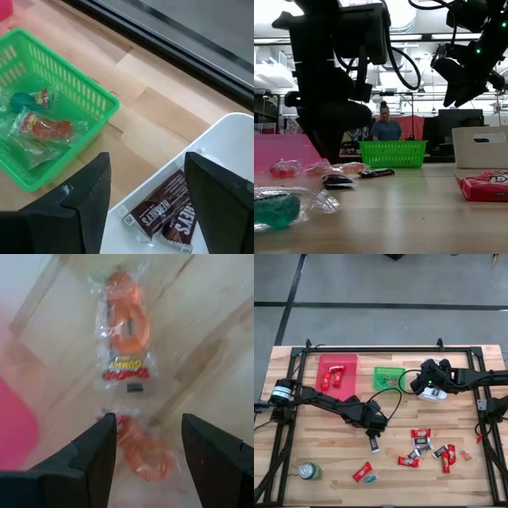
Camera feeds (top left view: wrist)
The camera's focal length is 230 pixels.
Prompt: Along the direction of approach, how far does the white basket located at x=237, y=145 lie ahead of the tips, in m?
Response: 0.11 metres

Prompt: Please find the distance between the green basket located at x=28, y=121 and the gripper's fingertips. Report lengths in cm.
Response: 18 centimetres

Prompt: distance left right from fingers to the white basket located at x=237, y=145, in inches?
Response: 4 inches to the right

